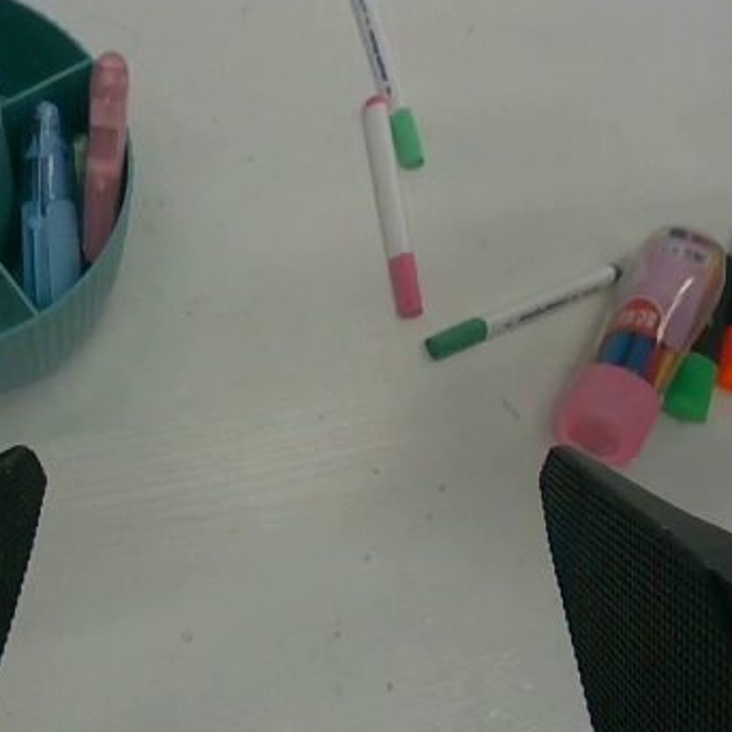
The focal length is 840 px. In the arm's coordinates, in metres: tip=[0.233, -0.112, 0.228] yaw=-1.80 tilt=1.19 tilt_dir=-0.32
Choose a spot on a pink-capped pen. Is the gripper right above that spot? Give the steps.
Pink-capped pen: pixel (103, 168)
Spot straight below the gripper: (176, 590)
Offset right in the picture ≈ -0.042 m
Offset up in the picture ≈ 0.138 m
Picture right, in the arm's axes = (cos(yaw), sin(yaw)) = (cos(-1.80), sin(-1.80)) = (-0.227, -0.974)
Picture up, in the arm's axes = (-sin(yaw), cos(yaw)) = (0.974, -0.227)
Move = offset right × picture right + offset up × picture up = -0.042 × (-0.227, -0.974) + 0.138 × (0.974, -0.227) = (0.144, 0.010) m
Goal = tip + move = (0.233, -0.112) + (0.144, 0.010) = (0.377, -0.102) m
Distance to move = √(0.144² + 0.010²) = 0.144 m
Lined up (within 0.02 m)? 0.144 ≥ 0.02, so no
